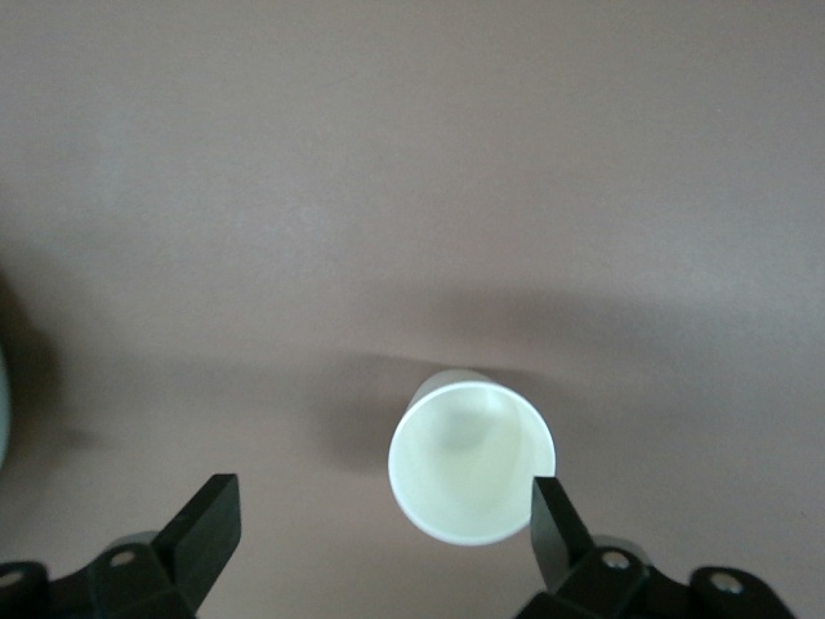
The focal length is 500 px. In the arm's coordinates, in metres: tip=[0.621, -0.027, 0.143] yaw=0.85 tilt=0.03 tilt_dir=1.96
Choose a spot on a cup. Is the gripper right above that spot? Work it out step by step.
Cup: at (471, 445)
Spot straight below the gripper: (397, 400)
Error right in the picture ≈ 0.045 m
Error up in the picture ≈ -0.028 m
Picture right, in the arm's axes = (cos(yaw), sin(yaw)) = (cos(0.85), sin(0.85)) = (0.660, 0.751)
Picture up, in the arm's axes = (-sin(yaw), cos(yaw)) = (-0.751, 0.660)
Move = error right × picture right + error up × picture up = 0.045 × (0.660, 0.751) + (-0.028) × (-0.751, 0.660) = (0.051, 0.015) m
Target = tip + move = (0.621, -0.027) + (0.051, 0.015) = (0.672, -0.012) m
Distance to move = √(0.051² + 0.015²) = 0.053 m
Lined up (within 0.02 m)? 0.053 ≥ 0.02, so no
